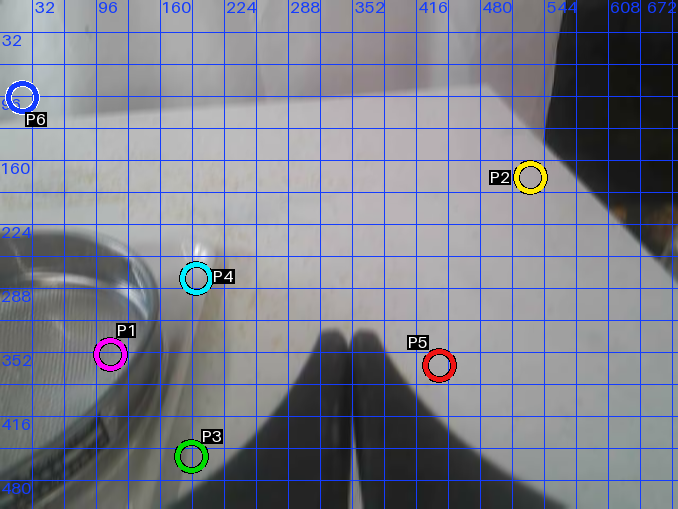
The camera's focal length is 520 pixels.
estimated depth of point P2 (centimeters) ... 52
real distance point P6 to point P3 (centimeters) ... 66
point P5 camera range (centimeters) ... 33
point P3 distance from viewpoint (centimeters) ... 28
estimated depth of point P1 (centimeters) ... 34
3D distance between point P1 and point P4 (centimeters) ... 9
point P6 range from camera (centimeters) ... 74
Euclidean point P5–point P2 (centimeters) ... 27
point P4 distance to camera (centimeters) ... 41
